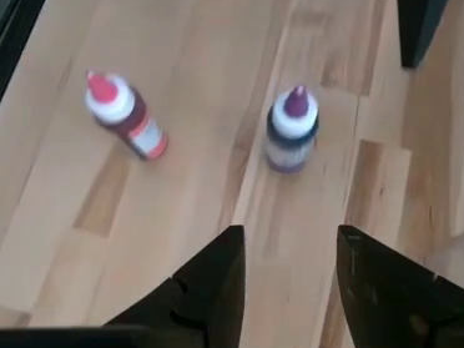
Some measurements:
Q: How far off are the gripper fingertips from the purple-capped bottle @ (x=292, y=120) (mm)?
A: It's 147 millimeters.
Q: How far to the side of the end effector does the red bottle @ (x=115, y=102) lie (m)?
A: Roughly 0.10 meters to the left for the red bottle @ (x=115, y=102).
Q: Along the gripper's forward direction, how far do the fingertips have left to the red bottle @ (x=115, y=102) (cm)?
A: Roughly 15 centimeters.
